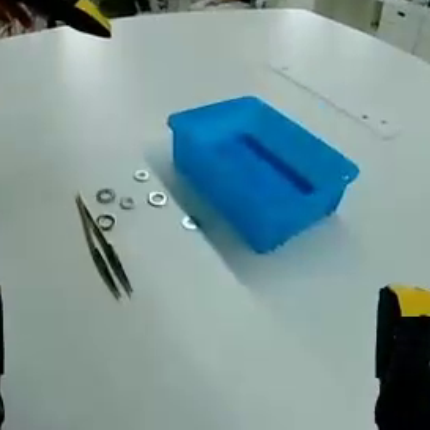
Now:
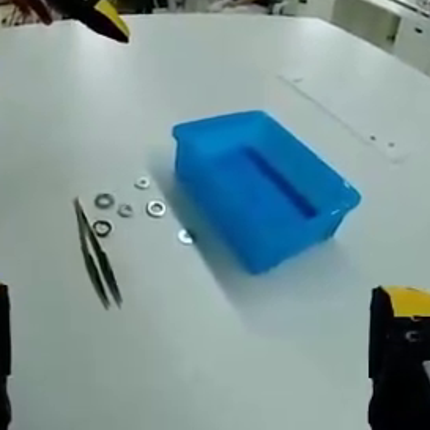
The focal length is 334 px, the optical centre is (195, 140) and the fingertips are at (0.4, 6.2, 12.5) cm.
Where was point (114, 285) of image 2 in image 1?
[124, 276]
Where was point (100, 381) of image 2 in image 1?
[114, 374]
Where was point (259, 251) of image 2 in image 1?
[263, 231]
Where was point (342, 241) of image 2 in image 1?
[344, 215]
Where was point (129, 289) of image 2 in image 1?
[138, 278]
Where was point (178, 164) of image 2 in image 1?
[176, 154]
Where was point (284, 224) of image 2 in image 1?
[285, 203]
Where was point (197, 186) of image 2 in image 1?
[197, 174]
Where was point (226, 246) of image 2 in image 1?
[230, 229]
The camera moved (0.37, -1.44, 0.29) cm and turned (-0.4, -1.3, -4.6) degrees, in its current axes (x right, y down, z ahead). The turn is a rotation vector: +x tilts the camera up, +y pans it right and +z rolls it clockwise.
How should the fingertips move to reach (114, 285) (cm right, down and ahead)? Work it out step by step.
Match in image 1: (124, 276)
Lens distortion: too large to triangulate
Depth ≈ 24.1 cm
Right of the camera ≈ -6.4 cm
Down from the camera ≈ 11.5 cm
From the fingertips = (right, down, depth) - fingertips = (-6.4, 11.5, 24.1) - (0.4, 6.2, 12.5) = (-6.8, 5.3, 11.6) cm
If I closed now, would that point be between the fingertips? no
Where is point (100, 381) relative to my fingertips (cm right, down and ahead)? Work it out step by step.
Match in image 1: (114, 374)
Lens distortion: too large to triangulate
Depth ≈ 17.4 cm
Right of the camera ≈ -6.4 cm
Down from the camera ≈ 16.2 cm
From the fingertips = (right, down, depth) - fingertips = (-6.4, 16.2, 17.4) - (0.4, 6.2, 12.5) = (-6.8, 10.0, 4.9) cm
If I closed now, would that point be between the fingertips? no
